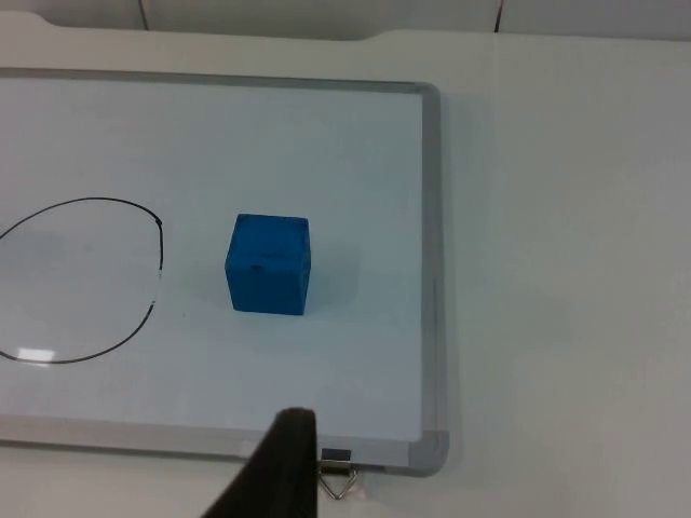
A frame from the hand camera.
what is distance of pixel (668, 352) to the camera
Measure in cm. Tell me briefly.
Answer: Somewhere near 44.5 centimeters.
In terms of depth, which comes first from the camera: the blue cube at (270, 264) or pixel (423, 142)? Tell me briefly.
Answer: The blue cube at (270, 264) is in front.
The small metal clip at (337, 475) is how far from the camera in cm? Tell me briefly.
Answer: It's about 39.2 centimeters away.
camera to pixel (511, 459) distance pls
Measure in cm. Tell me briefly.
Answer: Pixel (511, 459) sits about 39.8 centimeters away.
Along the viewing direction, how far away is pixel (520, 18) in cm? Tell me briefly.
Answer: 71.5 centimeters, roughly.
